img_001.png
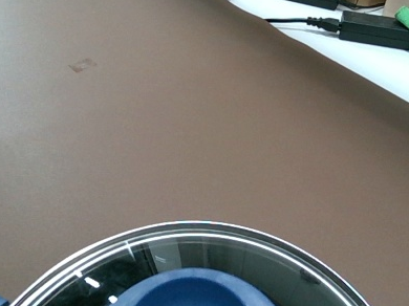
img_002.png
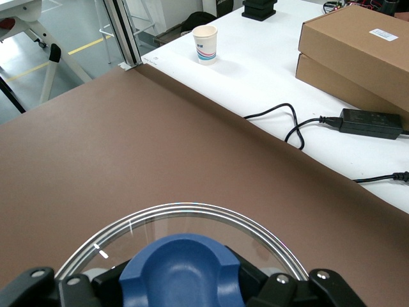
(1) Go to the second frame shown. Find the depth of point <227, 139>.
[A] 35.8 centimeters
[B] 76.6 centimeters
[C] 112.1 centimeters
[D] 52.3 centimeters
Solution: D
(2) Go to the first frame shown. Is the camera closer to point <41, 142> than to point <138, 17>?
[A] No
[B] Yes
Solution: B
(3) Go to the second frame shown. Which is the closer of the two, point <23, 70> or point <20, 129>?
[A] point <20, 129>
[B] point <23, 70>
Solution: A
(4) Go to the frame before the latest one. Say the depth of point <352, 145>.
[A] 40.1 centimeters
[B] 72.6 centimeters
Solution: A
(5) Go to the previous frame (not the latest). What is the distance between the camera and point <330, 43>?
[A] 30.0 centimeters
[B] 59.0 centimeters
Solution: B
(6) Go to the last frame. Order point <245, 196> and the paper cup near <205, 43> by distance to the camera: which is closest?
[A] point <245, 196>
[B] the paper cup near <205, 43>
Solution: A
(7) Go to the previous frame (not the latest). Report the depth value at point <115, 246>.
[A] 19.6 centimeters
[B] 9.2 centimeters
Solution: A
